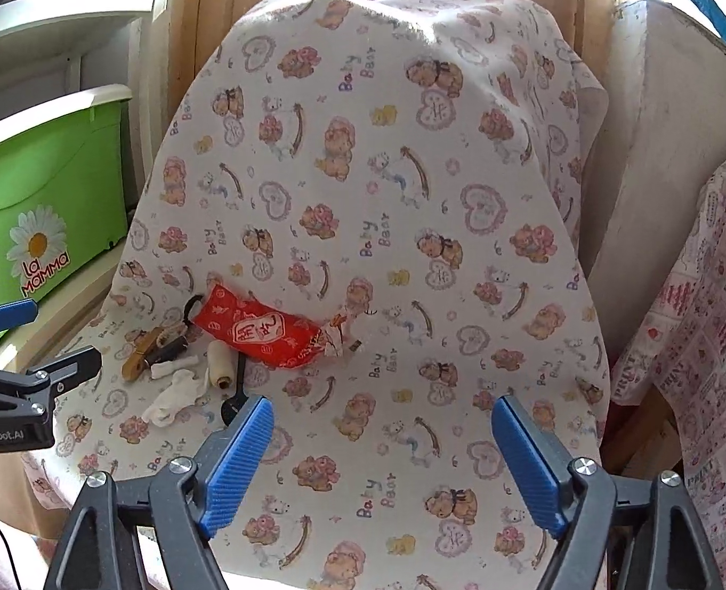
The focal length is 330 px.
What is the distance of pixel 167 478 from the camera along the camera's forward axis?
0.06 metres

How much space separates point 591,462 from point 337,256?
0.24 meters

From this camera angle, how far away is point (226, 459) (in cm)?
7.5

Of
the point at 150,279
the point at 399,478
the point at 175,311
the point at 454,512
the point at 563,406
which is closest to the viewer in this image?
the point at 454,512

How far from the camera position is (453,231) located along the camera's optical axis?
23.0cm

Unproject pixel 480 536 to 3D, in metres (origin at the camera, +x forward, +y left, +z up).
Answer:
(0.164, -0.076, -0.161)

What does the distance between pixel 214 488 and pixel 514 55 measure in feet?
1.12

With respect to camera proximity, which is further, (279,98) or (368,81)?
(279,98)

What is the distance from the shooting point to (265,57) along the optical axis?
201mm

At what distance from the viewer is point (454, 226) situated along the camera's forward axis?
227 millimetres

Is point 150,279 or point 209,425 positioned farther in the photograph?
point 150,279

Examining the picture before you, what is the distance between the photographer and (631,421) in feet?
1.22

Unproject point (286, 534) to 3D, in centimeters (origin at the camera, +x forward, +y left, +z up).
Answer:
(16.6, 5.3, -15.4)

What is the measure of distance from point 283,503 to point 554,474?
0.19m

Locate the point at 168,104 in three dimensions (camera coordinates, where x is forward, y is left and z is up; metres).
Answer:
(0.438, 0.354, 0.344)

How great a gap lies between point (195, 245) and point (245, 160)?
0.11 meters

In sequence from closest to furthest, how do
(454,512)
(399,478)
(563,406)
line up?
1. (454,512)
2. (399,478)
3. (563,406)

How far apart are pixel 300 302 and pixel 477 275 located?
0.17 metres

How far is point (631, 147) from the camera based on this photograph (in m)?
0.25

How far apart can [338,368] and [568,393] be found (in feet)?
0.75

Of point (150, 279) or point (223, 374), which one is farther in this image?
point (150, 279)

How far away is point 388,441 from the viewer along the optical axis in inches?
9.20

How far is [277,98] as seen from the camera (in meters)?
0.21
